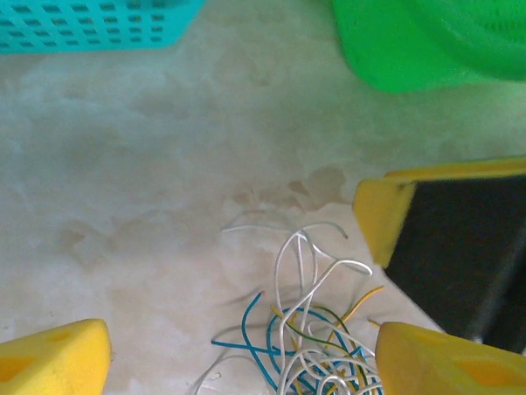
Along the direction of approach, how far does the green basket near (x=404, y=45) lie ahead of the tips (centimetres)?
approx. 12.8 cm
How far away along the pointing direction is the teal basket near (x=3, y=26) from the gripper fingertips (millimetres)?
approx. 95 mm
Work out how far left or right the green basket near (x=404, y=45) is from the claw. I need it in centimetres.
8.4 cm right
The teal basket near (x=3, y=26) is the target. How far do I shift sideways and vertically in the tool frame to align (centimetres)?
10.3 cm left; 8.0 cm up
